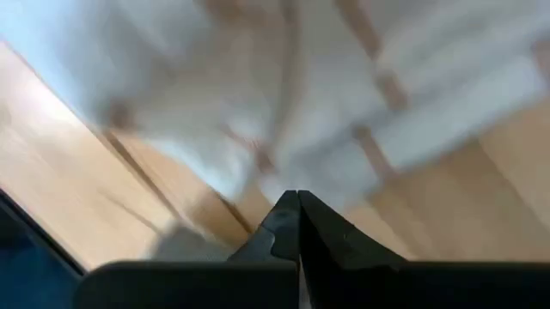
Input: I'm trying to figure out if the surface at (95, 81) or the surface at (534, 218) is closer to the camera. Which?
Output: the surface at (534, 218)
Input: I'm trying to figure out if the surface at (357, 22) or the surface at (235, 180) is closer to the camera. Which?
Output: the surface at (357, 22)
Input: I'm trying to figure out if the surface at (157, 189) or the surface at (137, 57) is closer to the camera. Which?
Output: the surface at (137, 57)
Input: i need the depth for the surface at (163, 83)
A rough figure will do.
Output: 0.12 m
Input: Measure the straight-line distance from the surface at (137, 57) to the surface at (95, 81). A rough figure will do.
Output: 0.03 m
